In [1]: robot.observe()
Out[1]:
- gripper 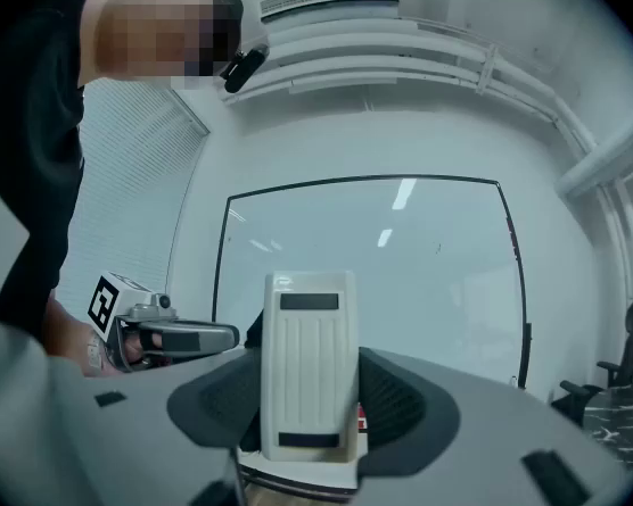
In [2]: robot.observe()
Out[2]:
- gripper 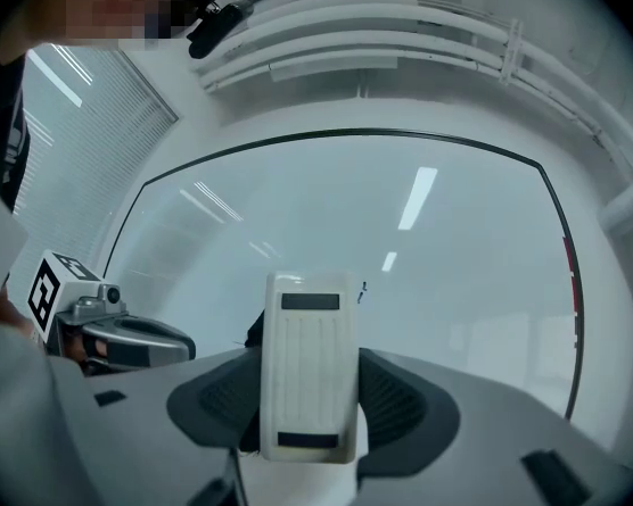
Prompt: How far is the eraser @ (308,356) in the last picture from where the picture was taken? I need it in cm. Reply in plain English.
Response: The depth is 7.7 centimetres.

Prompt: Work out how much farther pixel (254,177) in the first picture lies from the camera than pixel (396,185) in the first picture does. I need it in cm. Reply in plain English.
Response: Estimated 55.9 centimetres.

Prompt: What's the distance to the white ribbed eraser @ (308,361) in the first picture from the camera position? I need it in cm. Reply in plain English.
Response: Roughly 7.9 centimetres.

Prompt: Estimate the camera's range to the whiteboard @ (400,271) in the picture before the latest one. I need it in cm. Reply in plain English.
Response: I'd estimate 51.7 centimetres.

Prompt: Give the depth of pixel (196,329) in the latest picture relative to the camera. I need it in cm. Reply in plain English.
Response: The depth is 20.3 centimetres.

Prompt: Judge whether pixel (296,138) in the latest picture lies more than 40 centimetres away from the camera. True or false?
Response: false

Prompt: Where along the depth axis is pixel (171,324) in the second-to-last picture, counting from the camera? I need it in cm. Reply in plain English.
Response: Approximately 13.2 centimetres.

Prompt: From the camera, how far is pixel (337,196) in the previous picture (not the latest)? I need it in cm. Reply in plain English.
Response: Roughly 62.6 centimetres from the viewpoint.

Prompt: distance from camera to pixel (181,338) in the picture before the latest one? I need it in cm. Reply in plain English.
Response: Maybe 12.4 centimetres.

